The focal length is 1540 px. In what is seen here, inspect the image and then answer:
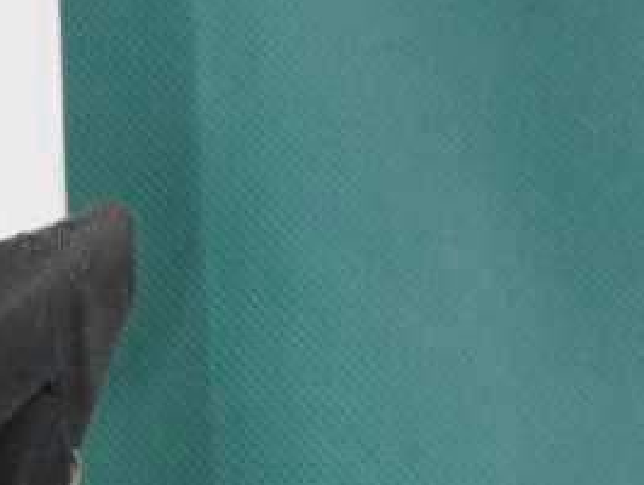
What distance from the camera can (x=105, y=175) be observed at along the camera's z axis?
242 mm

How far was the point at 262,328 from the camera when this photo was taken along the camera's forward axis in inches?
9.39

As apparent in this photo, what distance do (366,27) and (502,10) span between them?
0.02 m

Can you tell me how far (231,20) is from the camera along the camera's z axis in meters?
0.24

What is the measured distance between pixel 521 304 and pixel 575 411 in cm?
1.8

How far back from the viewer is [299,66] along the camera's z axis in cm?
24.2

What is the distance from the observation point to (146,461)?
9.37 inches

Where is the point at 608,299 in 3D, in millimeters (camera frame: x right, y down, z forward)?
(44, 9, 235)

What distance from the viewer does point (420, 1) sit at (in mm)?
241

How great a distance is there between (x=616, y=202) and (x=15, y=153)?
0.314ft

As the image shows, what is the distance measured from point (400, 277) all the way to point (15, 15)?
0.252ft

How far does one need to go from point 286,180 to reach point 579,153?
46 millimetres

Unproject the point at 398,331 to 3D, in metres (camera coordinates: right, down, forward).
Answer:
(0.012, 0.014, 0.237)

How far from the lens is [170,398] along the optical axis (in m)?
0.24

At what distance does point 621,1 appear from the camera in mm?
239

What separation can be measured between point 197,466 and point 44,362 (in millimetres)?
96

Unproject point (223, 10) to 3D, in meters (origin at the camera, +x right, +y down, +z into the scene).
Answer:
(-0.016, -0.037, 0.243)

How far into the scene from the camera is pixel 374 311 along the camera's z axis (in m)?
0.24
